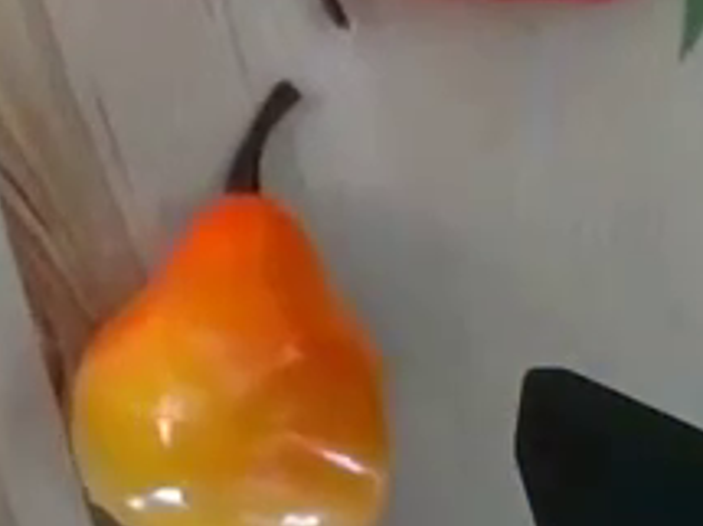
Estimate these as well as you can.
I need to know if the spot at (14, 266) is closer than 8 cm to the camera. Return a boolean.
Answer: False
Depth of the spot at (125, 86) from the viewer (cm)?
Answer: 11.4
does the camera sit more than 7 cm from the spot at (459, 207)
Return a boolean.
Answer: True
